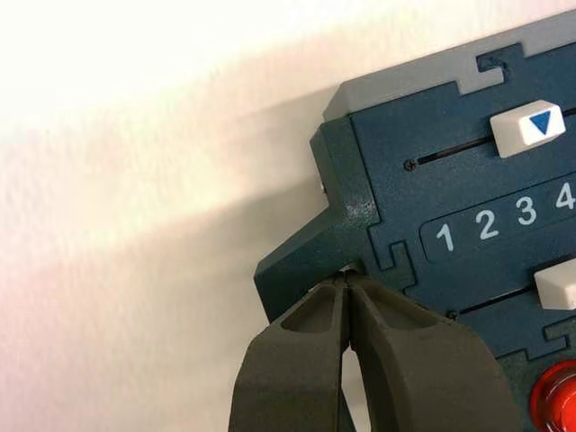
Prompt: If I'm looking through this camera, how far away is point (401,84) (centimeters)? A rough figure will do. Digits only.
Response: 12

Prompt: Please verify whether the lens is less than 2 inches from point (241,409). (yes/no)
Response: no

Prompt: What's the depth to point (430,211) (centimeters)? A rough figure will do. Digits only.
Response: 13

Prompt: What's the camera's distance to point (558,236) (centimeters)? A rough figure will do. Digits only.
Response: 13

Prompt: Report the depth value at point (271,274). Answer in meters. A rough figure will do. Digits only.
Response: 0.14

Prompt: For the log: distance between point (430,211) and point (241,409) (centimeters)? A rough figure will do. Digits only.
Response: 9

